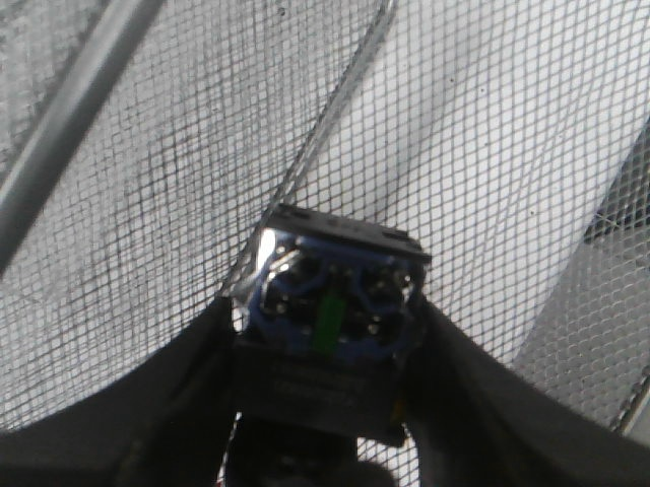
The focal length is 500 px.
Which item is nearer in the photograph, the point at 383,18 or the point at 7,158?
the point at 7,158

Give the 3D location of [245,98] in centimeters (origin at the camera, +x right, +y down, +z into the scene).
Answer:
(-3.7, -5.7, 23.1)

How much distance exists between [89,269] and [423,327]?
0.573 ft

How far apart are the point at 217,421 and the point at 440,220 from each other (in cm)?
16.0

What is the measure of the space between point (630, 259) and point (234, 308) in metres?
0.216

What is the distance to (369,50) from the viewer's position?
233 mm

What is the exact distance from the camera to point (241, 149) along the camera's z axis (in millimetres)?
232

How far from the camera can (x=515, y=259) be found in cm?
23.6

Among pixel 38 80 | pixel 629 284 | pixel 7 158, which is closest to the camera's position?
pixel 7 158

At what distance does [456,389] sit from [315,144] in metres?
0.163

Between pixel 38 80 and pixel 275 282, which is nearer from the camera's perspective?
pixel 275 282

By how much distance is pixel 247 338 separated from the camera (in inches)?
4.24

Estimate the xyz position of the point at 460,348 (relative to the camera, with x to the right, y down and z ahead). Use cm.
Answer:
(2.6, 2.4, 9.6)

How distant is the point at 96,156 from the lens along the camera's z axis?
22.6 cm

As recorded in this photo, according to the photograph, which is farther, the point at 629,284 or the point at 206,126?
the point at 629,284

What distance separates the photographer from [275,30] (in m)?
0.231

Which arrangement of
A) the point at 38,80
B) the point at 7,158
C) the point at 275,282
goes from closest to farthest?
the point at 7,158 → the point at 275,282 → the point at 38,80

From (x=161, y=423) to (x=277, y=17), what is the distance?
20.1cm

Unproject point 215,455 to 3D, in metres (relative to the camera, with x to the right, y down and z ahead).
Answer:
(-0.022, 0.047, 0.102)

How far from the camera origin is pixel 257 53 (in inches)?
9.05

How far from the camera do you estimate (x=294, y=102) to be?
23.3cm

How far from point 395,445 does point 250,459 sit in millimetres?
32

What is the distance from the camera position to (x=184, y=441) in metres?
0.081
